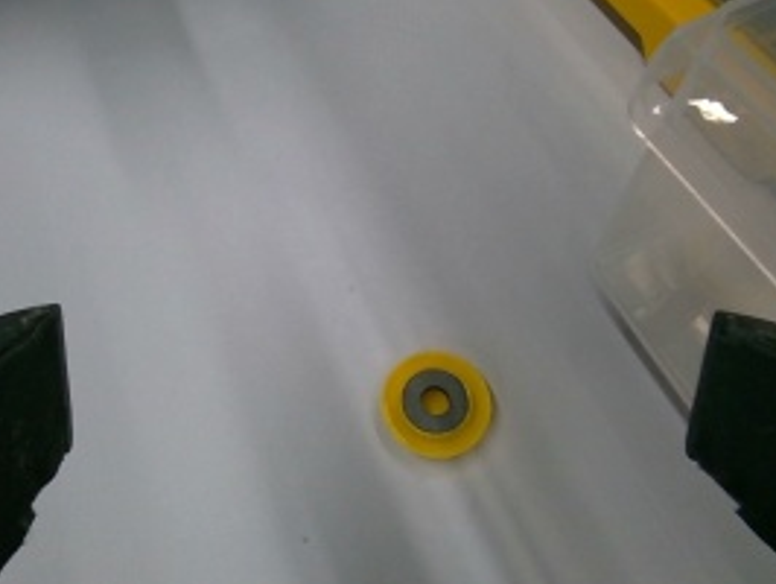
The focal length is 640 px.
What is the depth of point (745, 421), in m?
0.074
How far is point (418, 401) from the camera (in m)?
0.174
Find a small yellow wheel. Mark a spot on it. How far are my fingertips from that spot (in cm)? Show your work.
Where the fingertips would meet: pixel (364, 314), depth ≈ 11.2 cm
Small yellow wheel: pixel (436, 410), depth ≈ 17.5 cm
Ahead = object depth − fingertip depth = 17.5 − 11.2 = 6.3 cm
Right of the fingertips ≈ 2.5 cm
Down from the fingertips ≈ 3.0 cm
Straight-line distance = √(ahead² + right² + down²) = √(6.3² + 2.5² + 3.0²) = 7.4 cm
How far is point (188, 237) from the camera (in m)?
0.212
